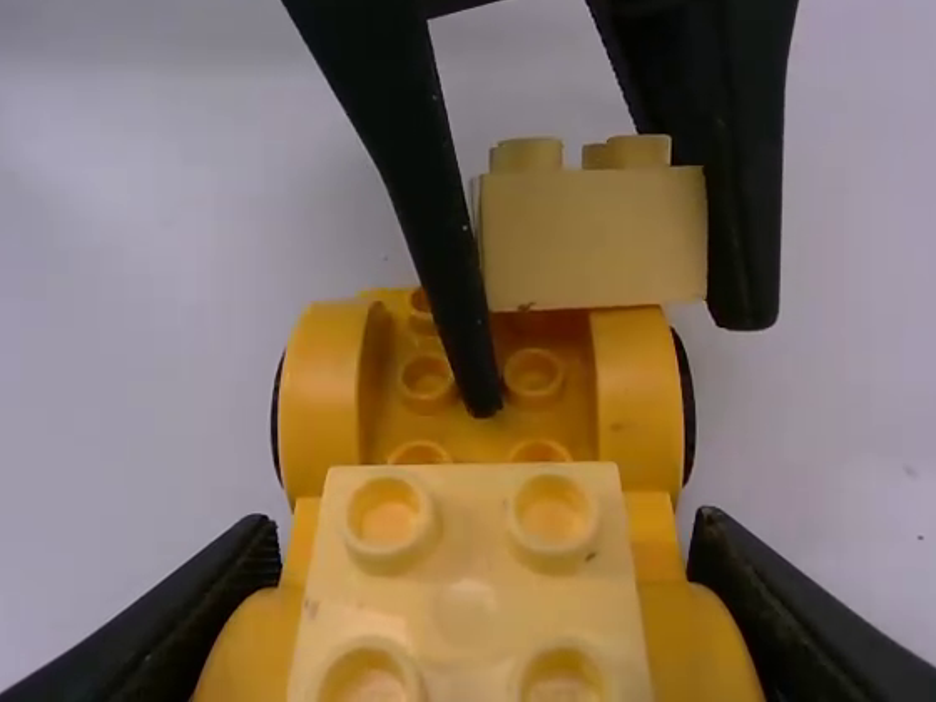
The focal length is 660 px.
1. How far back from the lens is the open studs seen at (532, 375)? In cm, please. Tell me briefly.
Close to 9.8 cm.
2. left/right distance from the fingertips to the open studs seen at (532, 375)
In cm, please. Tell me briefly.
Roughly 0.8 cm to the right.
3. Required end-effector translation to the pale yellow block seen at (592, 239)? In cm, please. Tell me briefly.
1.5 cm to the right, 4.2 cm up and 1.5 cm forward, gripper frame.
